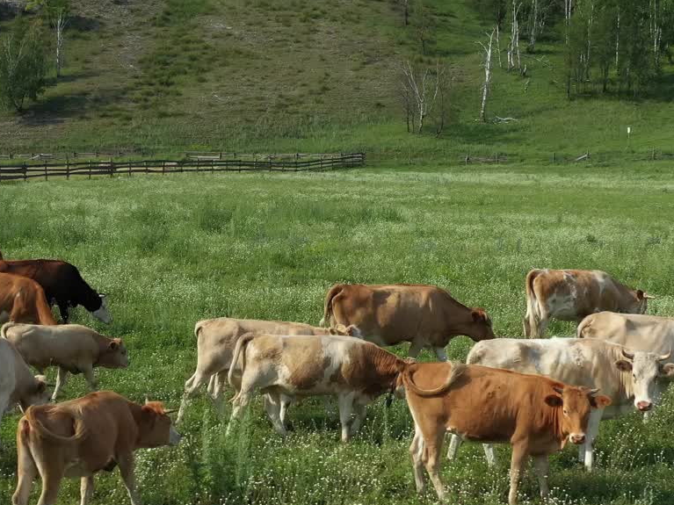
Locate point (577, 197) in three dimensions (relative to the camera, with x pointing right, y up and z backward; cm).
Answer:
(1108, 254, -4025)

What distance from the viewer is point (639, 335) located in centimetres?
1188

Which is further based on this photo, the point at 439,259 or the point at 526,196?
the point at 526,196

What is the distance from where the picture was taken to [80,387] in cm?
1174

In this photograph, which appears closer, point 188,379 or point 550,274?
point 188,379

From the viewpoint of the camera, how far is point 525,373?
30.0ft

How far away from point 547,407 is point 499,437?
0.56 meters

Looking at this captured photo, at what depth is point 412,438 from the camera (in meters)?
9.87

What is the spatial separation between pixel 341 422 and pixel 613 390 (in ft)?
10.8

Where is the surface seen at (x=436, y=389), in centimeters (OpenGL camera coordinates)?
(99, -137, -865)

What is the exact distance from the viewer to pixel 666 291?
18.8 meters

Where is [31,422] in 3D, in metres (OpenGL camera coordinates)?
(-2.58, -1.44, -7.18)

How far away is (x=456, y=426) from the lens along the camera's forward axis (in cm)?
852

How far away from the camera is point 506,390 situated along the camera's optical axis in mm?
8621

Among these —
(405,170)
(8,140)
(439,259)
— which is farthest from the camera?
(8,140)

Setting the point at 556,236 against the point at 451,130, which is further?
the point at 451,130

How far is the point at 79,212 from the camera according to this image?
30086 mm

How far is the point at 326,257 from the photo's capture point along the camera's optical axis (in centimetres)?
2169

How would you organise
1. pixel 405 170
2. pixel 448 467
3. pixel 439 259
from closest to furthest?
1. pixel 448 467
2. pixel 439 259
3. pixel 405 170

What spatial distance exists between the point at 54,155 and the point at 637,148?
46.9 meters

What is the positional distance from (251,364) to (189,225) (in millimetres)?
17190

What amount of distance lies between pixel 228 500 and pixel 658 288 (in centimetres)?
1361

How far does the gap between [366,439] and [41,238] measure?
16206mm
